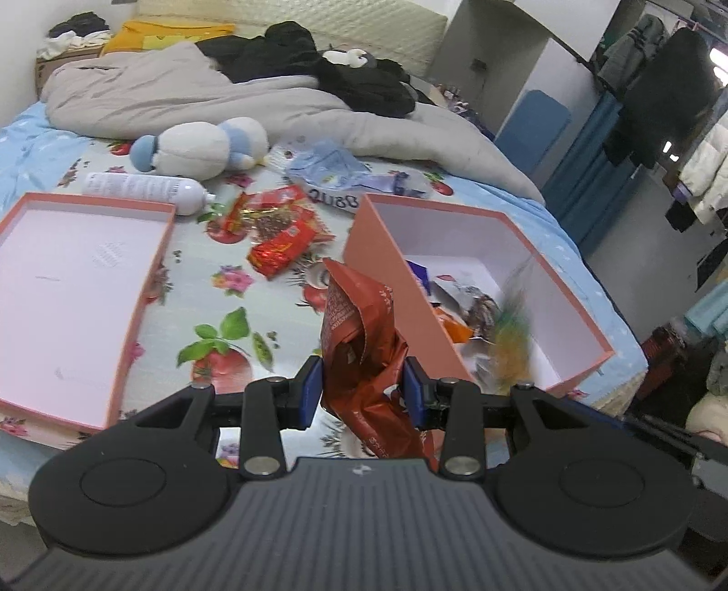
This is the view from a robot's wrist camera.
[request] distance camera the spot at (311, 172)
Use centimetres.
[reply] ~65.8 centimetres
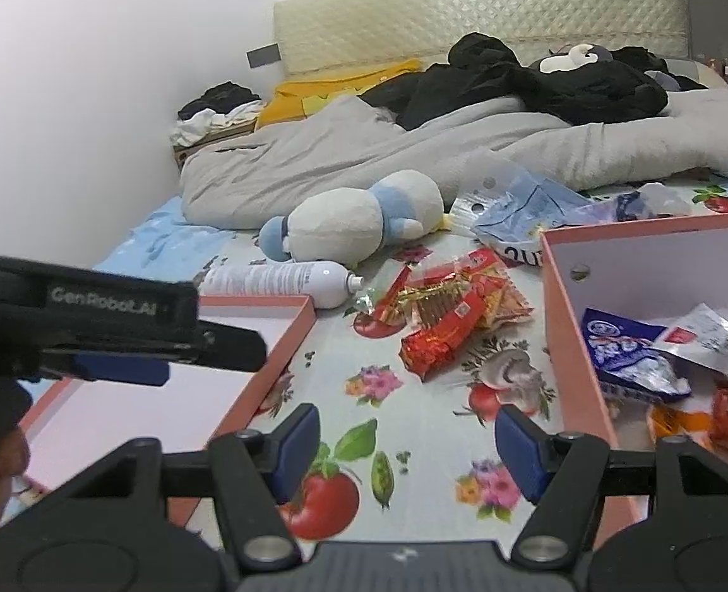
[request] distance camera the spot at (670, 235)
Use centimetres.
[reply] ~37.8 centimetres
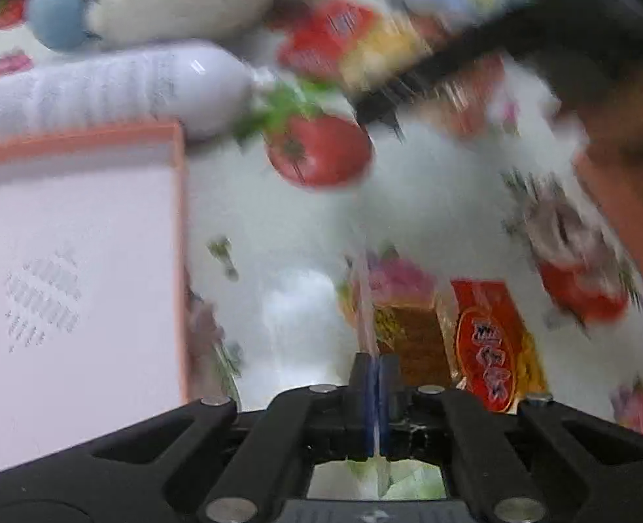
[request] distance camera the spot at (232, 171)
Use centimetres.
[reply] ~29.5 centimetres
